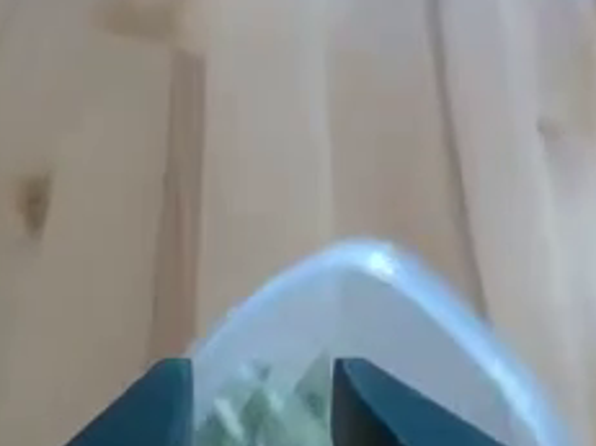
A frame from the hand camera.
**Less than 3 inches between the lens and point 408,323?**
nope

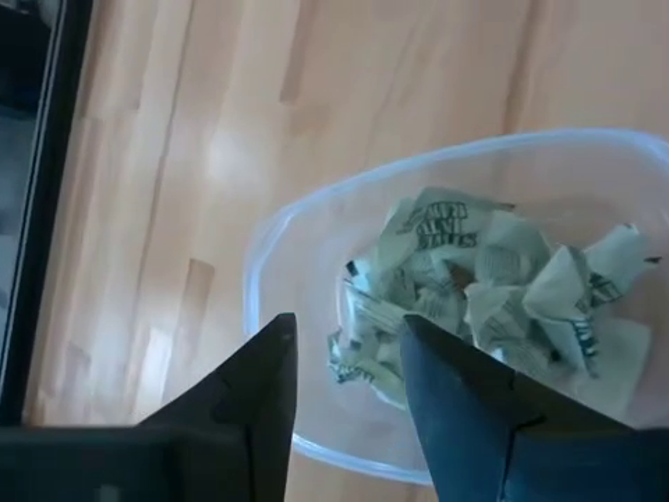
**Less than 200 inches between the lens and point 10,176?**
yep

